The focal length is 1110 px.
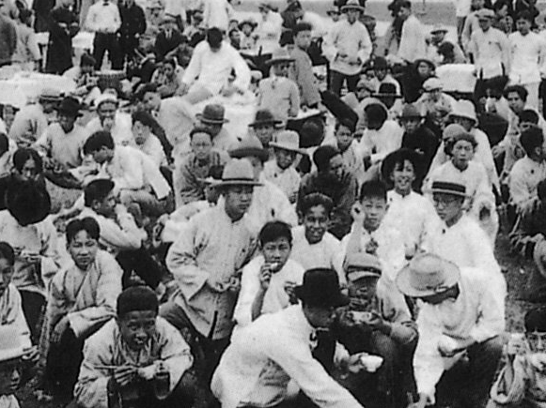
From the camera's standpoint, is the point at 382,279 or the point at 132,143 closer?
the point at 382,279

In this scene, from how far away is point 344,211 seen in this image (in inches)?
369

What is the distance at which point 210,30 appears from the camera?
43.3ft

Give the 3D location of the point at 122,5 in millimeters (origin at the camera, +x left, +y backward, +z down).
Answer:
(2537, -18892, -3369)

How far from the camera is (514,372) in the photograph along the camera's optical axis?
5.88 metres

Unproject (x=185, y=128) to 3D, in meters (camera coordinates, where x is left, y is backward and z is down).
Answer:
(0.91, -11.60, -0.78)

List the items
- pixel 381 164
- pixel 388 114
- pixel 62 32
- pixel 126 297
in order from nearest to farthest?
pixel 126 297 → pixel 381 164 → pixel 388 114 → pixel 62 32

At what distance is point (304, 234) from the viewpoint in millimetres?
7197

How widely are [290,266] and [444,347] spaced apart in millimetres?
1082

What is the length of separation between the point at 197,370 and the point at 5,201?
73.2 inches

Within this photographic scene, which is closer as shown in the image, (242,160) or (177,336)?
(177,336)

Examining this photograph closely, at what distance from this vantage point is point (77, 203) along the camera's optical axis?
28.6 ft

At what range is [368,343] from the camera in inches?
255

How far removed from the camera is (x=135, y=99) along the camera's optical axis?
41.0 ft

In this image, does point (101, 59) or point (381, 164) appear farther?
point (101, 59)

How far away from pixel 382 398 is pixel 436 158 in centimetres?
354

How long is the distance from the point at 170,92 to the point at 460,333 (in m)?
6.82

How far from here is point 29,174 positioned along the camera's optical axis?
26.4 ft

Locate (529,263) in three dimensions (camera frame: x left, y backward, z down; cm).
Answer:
(-221, -943, 51)

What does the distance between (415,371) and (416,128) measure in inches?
155

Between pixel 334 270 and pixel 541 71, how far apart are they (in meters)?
7.85

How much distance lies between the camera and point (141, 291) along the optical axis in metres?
5.84

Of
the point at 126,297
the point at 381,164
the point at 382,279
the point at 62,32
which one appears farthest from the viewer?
the point at 62,32
